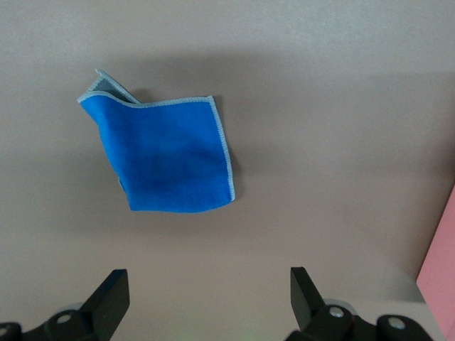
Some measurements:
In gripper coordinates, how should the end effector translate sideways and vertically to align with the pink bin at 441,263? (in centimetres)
27.8 cm to the right, 7.6 cm down.
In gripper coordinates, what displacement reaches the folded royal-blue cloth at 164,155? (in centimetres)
6.7 cm to the left, 5.8 cm up, 18.4 cm forward.
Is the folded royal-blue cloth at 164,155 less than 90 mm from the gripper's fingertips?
No.
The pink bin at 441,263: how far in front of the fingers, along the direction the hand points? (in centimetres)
Approximately 16.8 cm.
